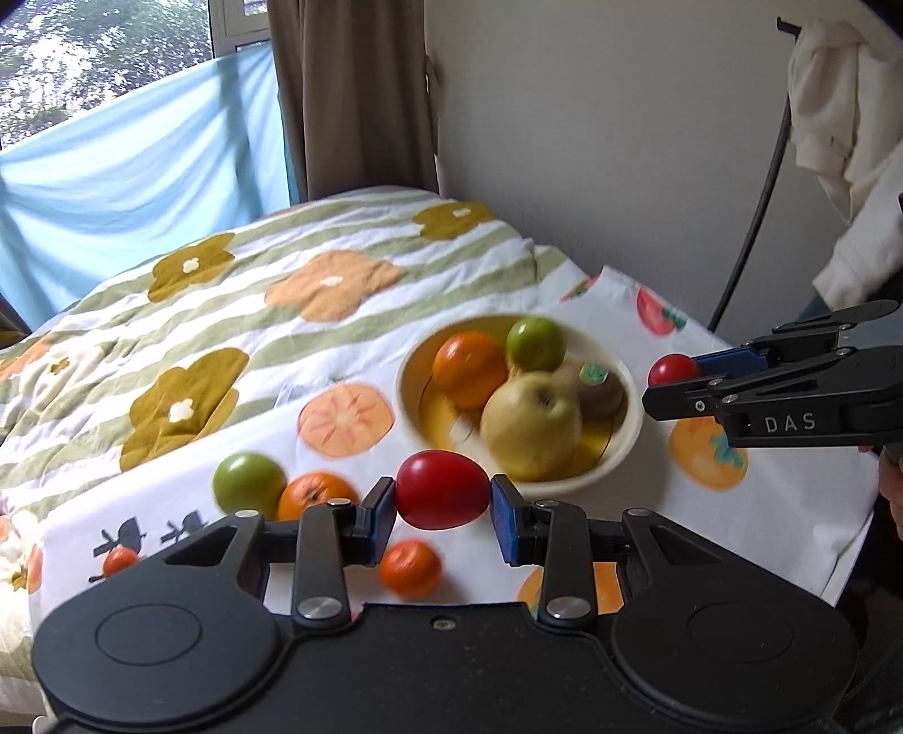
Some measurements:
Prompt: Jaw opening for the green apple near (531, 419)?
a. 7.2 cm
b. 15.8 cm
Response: a.

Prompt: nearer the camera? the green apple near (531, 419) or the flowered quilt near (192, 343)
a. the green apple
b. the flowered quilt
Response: a.

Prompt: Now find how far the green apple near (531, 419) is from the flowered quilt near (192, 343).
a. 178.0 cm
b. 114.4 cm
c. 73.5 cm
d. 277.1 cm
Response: c.

